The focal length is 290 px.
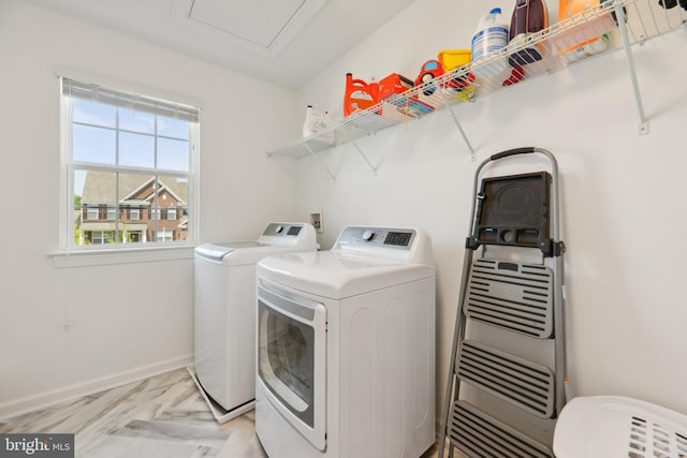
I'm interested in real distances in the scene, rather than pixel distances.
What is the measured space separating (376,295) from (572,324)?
787mm

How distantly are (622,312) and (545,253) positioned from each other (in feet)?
1.05

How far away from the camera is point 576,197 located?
1143mm

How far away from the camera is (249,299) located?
1.79m

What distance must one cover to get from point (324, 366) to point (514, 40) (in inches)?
54.7

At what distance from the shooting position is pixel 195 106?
2.34 meters

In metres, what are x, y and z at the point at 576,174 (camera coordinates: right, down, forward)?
(0.92, -0.22, 1.15)

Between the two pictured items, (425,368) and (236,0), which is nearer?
(425,368)

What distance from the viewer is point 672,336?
94 cm

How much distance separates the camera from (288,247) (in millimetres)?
2092

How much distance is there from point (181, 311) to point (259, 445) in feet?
4.16

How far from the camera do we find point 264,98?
2.73 metres

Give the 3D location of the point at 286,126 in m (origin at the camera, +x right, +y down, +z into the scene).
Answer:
(-0.57, -1.02, 2.87)

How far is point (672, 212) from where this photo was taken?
3.10ft

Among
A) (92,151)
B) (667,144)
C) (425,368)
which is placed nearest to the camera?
(667,144)

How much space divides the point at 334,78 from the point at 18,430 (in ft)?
10.0

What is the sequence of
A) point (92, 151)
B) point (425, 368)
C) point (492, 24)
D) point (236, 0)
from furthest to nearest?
point (92, 151) > point (236, 0) > point (425, 368) > point (492, 24)

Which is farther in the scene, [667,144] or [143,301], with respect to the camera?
[143,301]

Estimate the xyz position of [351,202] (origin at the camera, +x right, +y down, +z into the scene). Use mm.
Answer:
(62, -207, 2232)

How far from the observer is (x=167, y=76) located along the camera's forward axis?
7.34ft

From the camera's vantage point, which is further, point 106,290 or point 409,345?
point 106,290

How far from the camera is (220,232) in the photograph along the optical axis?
2.50 m

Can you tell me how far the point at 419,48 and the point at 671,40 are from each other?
1.11 metres
